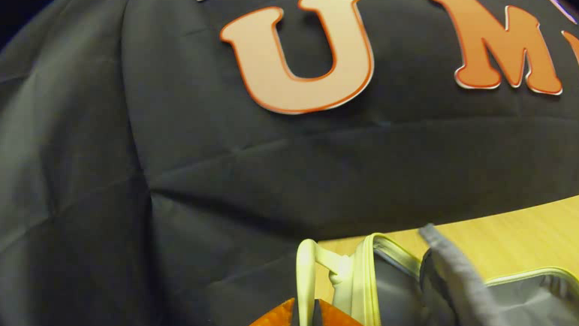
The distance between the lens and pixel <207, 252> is 24.8 inches.
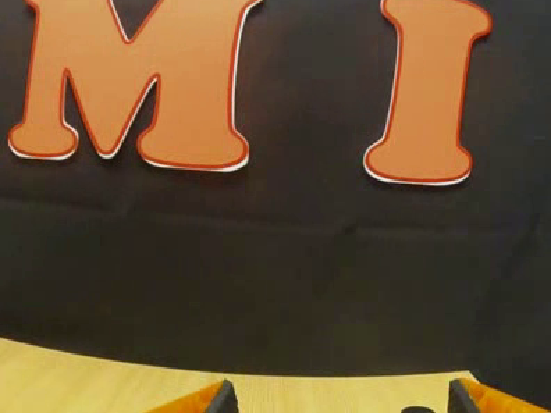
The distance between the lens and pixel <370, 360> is 25.6 inches.
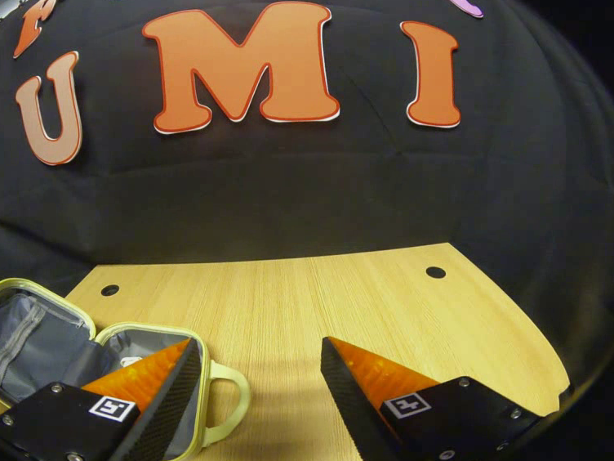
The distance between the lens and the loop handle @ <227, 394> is 11.7 inches.
